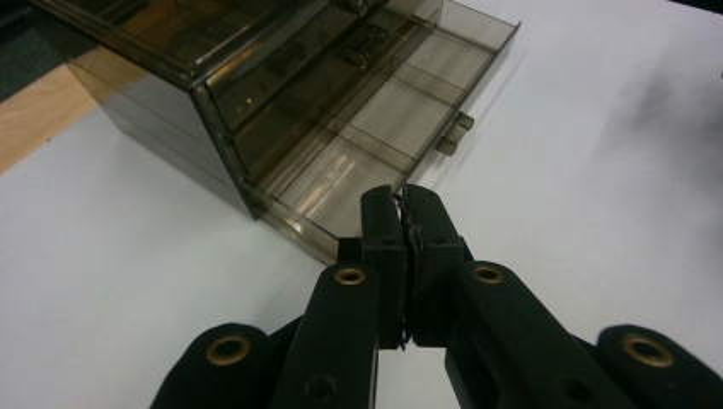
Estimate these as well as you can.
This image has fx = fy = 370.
Prompt: distance from camera to the spot at (5, 224), in centimeters?
Response: roughly 22.6 centimetres

Prompt: The spot at (174, 174) is how far from the camera, in centimeters?
Response: roughly 24.4 centimetres

Prompt: How much distance lies between the spot at (256, 65) and the matt white sheet at (128, 280), point to point, in centimeters?
Response: roughly 14.2 centimetres

Prompt: I'd like the distance from the camera to the spot at (592, 75). Report lengths in centimeters.
Response: roughly 28.7 centimetres

Prompt: Which of these two is further from the camera: the spot at (251, 108), the matt white sheet at (128, 280)?
Response: the matt white sheet at (128, 280)

Prompt: Is the spot at (679, 208) at a shallower depth than the spot at (256, 65)?
Response: no

